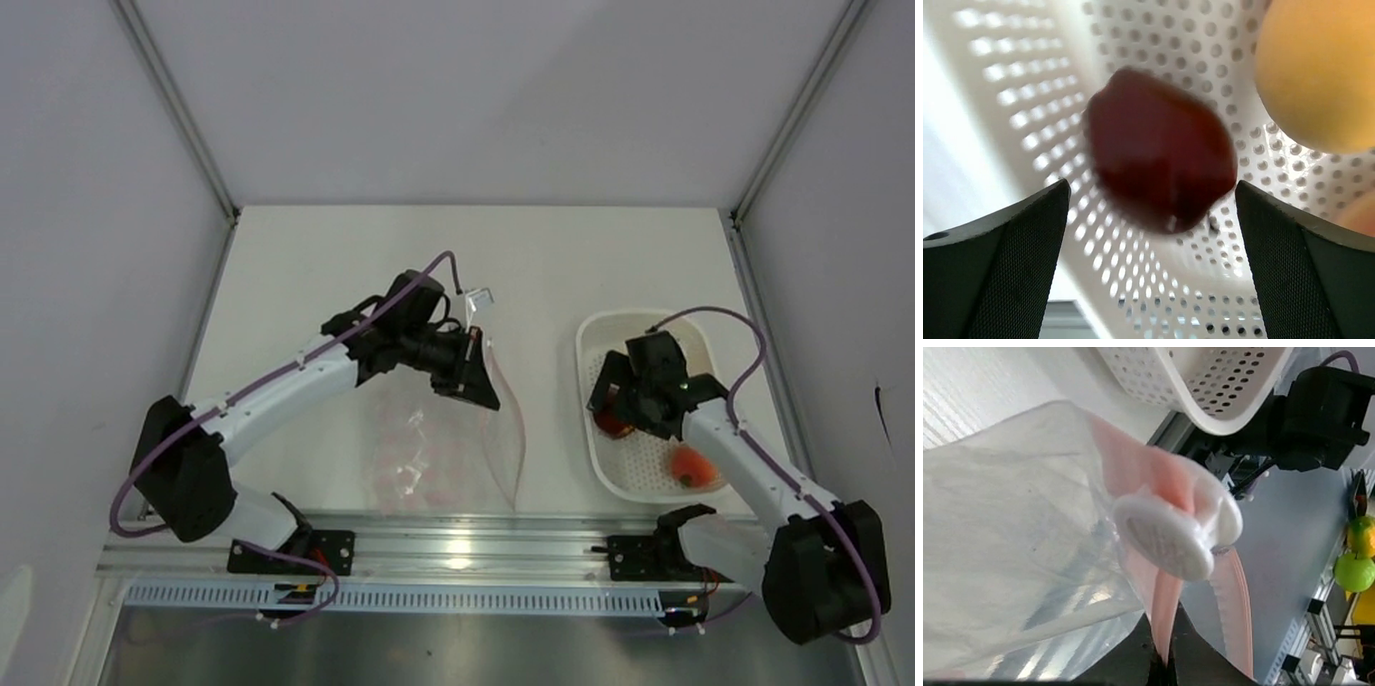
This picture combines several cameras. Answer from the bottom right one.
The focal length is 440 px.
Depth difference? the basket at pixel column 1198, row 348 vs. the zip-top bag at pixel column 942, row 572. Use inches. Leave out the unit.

5.5

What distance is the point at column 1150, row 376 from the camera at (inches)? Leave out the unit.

12.5

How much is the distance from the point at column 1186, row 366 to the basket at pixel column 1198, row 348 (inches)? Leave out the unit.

0.9

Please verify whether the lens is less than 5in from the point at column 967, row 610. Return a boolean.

false

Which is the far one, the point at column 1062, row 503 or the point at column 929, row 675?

point at column 1062, row 503

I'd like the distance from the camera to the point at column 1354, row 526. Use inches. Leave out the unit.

35.1

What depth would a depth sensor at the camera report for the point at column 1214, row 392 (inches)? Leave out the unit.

15.4

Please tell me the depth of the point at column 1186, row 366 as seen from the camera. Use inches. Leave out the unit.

16.3

